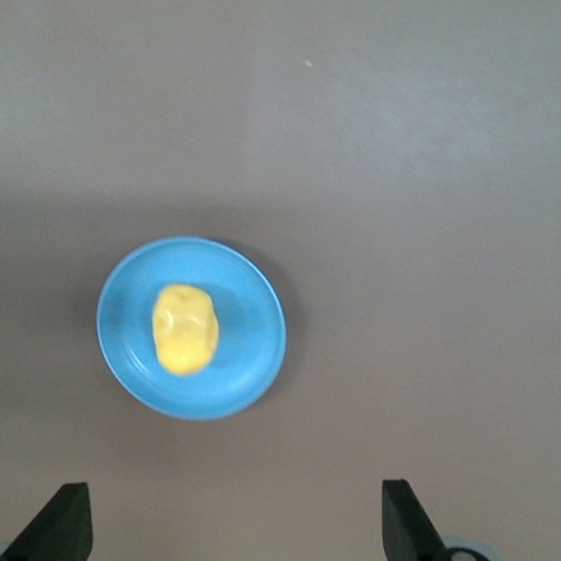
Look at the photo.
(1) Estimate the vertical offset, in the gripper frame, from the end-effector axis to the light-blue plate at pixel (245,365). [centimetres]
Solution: down by 4.3 centimetres
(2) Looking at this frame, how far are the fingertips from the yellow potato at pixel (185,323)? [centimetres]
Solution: 32.0 centimetres
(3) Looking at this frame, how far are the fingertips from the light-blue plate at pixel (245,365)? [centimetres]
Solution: 36.9 centimetres
